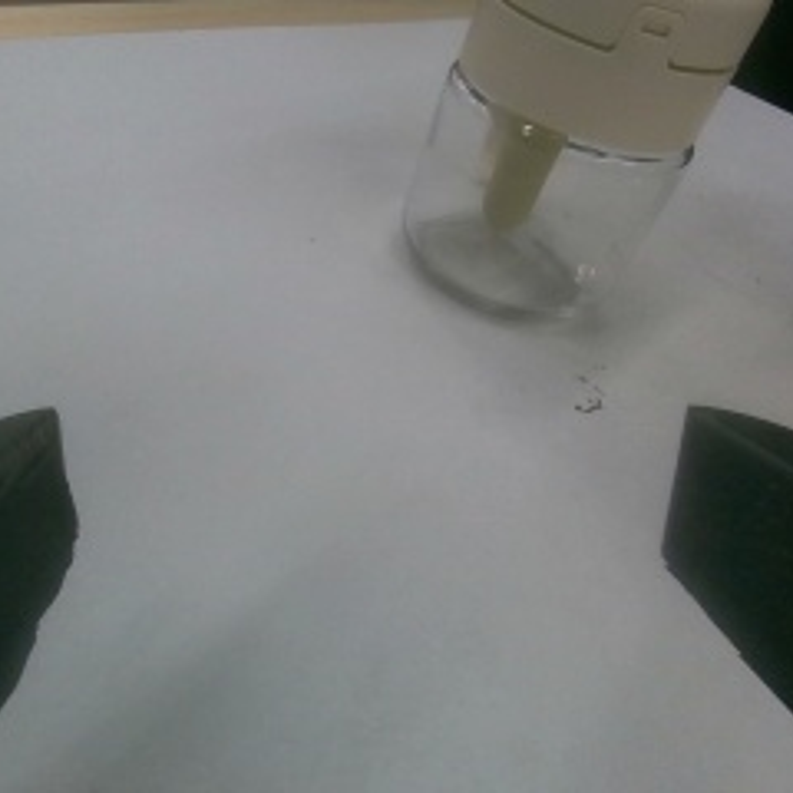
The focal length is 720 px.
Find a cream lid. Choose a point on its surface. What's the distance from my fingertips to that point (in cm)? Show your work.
Where the fingertips would meet: at (358, 444), depth ≈ 11.4 cm
Cream lid: at (609, 71), depth ≈ 19.5 cm
Forward = object depth − fingertip depth = 19.5 − 11.4 = 8.1 cm
Right of the fingertips ≈ 7.6 cm
Down from the fingertips ≈ -9.7 cm
Distance = √(forward² + right² + down²) = √(8.1² + 7.6² + (-9.7)²) = 14.7 cm
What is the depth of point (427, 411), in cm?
21.9
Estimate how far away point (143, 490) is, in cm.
17.8
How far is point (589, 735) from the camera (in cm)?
15.7
